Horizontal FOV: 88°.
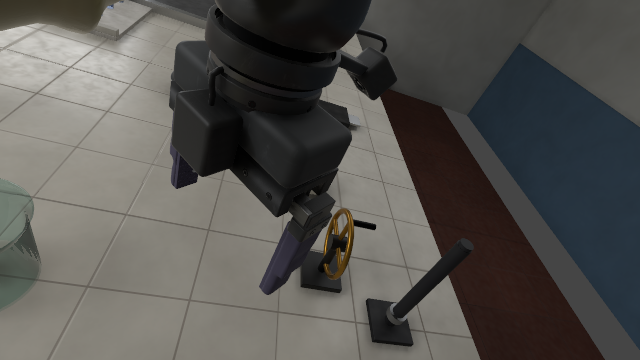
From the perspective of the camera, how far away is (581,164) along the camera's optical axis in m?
3.407

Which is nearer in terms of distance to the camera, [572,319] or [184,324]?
[184,324]

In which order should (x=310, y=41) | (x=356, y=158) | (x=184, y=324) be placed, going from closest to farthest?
1. (x=310, y=41)
2. (x=184, y=324)
3. (x=356, y=158)

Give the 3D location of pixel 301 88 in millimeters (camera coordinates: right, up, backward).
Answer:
(-9, 44, -160)

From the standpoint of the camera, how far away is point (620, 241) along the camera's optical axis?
2.921 metres

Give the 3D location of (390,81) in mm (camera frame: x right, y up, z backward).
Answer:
(49, 68, -230)

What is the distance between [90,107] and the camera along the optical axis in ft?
3.856

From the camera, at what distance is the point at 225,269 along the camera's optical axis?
89.8 centimetres

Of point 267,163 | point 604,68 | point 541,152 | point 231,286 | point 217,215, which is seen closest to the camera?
point 267,163

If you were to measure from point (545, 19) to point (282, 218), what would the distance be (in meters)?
4.935

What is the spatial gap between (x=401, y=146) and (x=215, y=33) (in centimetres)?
375.7

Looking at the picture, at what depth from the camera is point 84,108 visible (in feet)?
3.810

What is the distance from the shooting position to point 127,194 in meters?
0.965

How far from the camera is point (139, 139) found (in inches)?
45.03

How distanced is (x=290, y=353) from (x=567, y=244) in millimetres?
3622

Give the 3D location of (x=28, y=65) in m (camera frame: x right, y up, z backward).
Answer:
(-1.068, 0.420, -1.224)

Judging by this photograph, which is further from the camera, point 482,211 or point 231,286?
point 482,211

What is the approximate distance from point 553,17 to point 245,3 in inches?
212.68

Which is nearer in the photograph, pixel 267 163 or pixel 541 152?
pixel 267 163

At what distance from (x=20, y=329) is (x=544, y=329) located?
295.3cm

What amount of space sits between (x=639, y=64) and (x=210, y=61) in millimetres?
4368

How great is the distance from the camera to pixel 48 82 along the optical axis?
1195 mm

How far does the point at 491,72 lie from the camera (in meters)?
4.893
